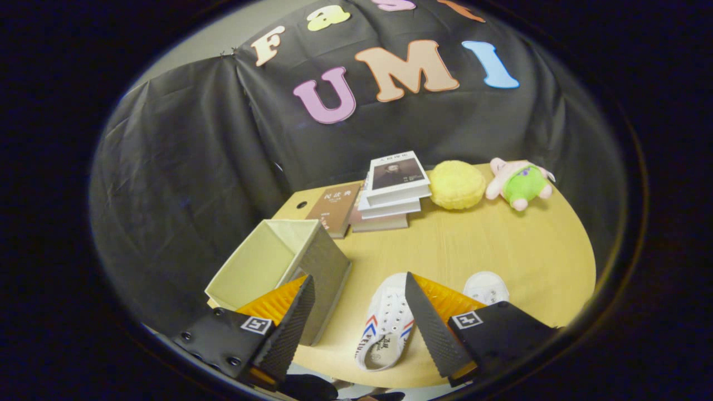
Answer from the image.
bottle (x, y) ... not found
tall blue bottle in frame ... no
pixel of the storage box ... <278, 262>
the point at <486, 100> range from camera ... 0.491 metres
the wooden table at <501, 245> camera range ... 0.317 metres
the round yellow cushion camera depth ... 0.432 metres
